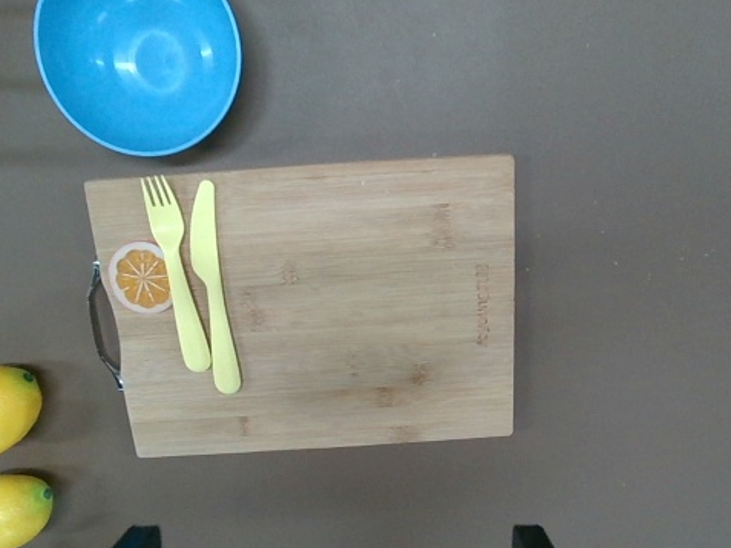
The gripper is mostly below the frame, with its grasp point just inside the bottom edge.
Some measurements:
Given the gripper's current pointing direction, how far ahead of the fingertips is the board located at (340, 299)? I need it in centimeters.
31.9
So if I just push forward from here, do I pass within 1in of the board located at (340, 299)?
No.
